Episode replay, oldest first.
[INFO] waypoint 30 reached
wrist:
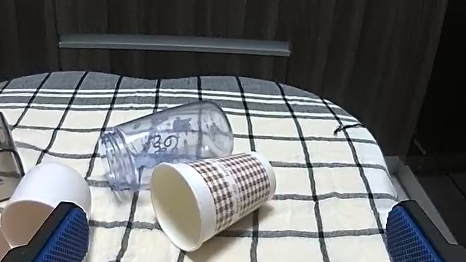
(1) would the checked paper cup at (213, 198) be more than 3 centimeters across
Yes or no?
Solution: yes
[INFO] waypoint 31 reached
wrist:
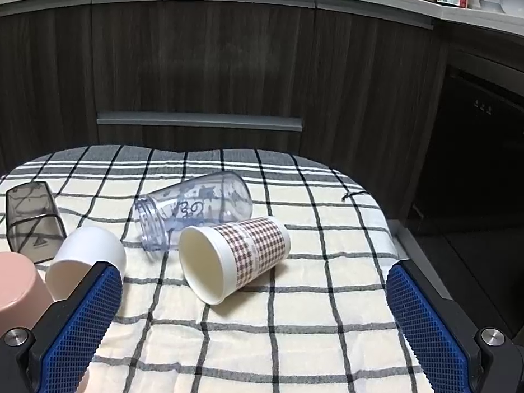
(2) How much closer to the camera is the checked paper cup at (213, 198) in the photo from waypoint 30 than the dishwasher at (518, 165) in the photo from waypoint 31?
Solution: 30.2 centimeters
